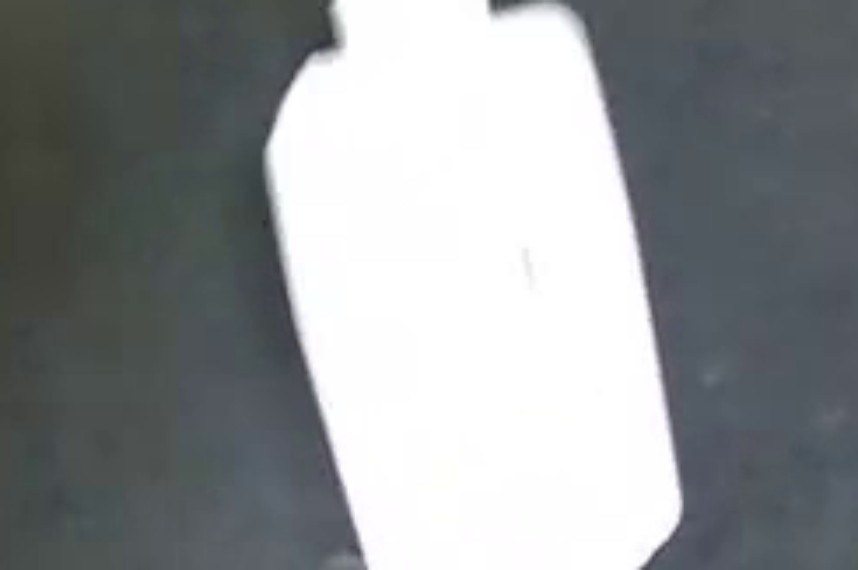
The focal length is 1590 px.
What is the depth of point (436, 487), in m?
0.132
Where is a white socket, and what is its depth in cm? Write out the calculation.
Position in the image: (474, 379)
Edge pixels: (326, 434), (657, 358)
Span in the image = √((657 - 326)² + (434 - 358)²) = 340 px
Physical span ≈ 3.0 cm
Distance = focal length × physical span / span in the image = 1590 × 3.0 / 340 = 14.0 cm
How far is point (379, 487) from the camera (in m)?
0.135
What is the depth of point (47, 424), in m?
0.163
